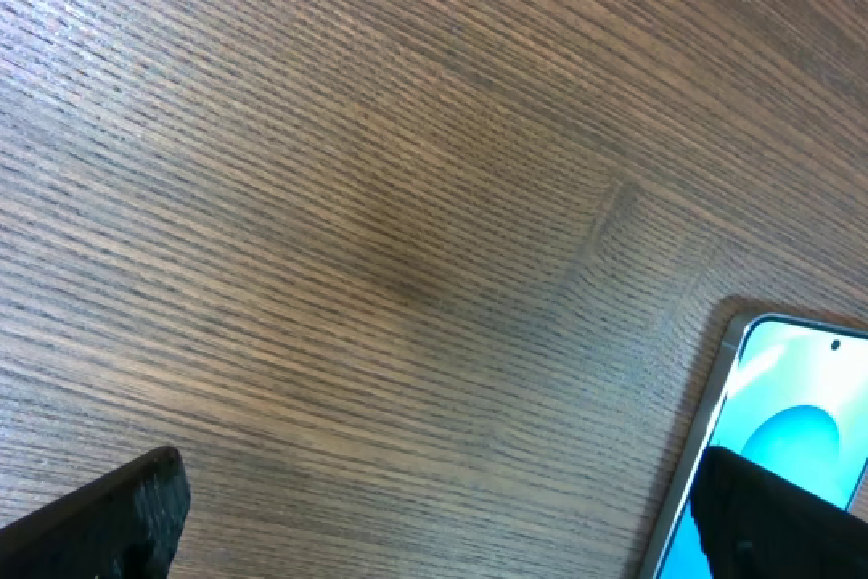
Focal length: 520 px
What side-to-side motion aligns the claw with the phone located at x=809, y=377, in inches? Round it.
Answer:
4in to the right.
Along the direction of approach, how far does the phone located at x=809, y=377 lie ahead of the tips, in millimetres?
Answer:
61mm.
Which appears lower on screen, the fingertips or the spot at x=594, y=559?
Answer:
The spot at x=594, y=559.
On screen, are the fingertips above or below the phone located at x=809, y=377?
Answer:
Below.
